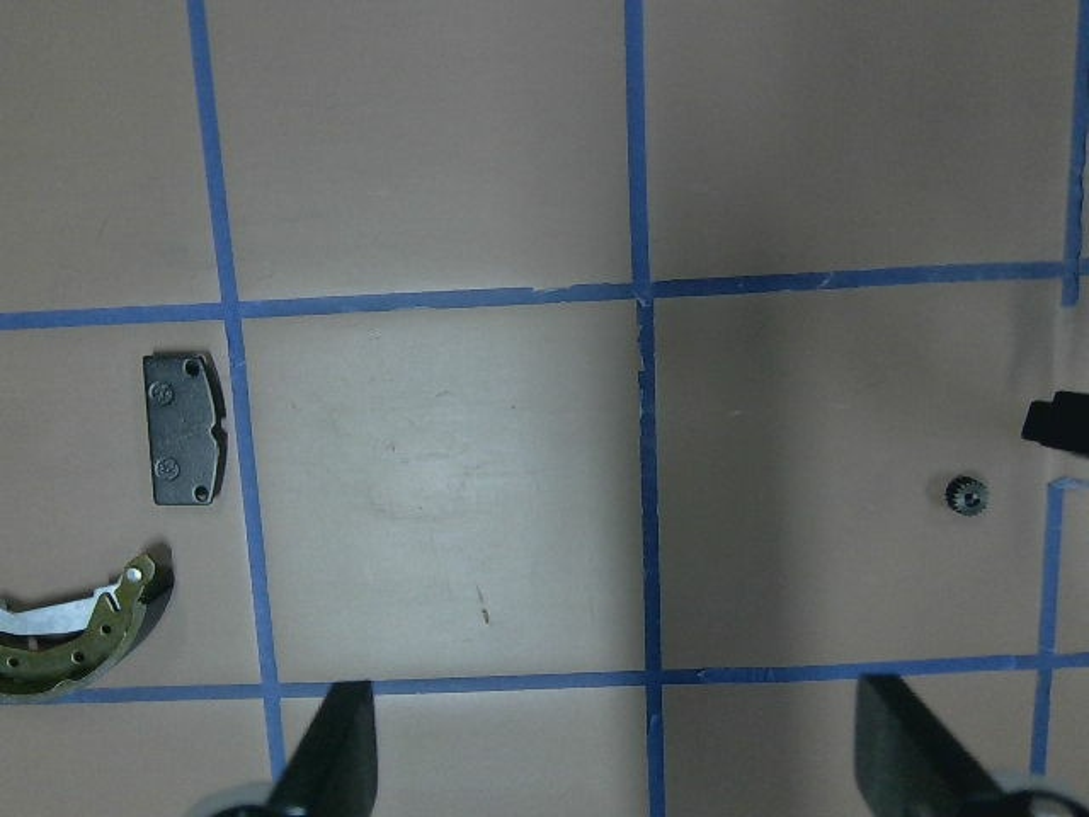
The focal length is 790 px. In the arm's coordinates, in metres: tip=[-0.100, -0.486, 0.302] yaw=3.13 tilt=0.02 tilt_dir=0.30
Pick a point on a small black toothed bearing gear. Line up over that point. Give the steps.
Small black toothed bearing gear: at (965, 494)
Going straight down, the gripper lands at: (583, 446)
Gap right in the picture ≈ 0.224 m
Gap up in the picture ≈ -0.032 m
Picture right, in the arm's axes = (cos(yaw), sin(yaw)) = (cos(3.13), sin(3.13)) = (-1.000, 0.012)
Picture up, in the arm's axes = (-sin(yaw), cos(yaw)) = (-0.012, -1.000)
Move = gap right · picture right + gap up · picture up = 0.224 · (-1.000, 0.012) + (-0.032) · (-0.012, -1.000) = (-0.224, 0.035) m
New position = tip + move = (-0.100, -0.486) + (-0.224, 0.035) = (-0.324, -0.451) m
Distance to move = √((-0.224)² + 0.035²) = 0.227 m
Lined up before moving (within 0.02 m)? 0.227 ≥ 0.02, so no
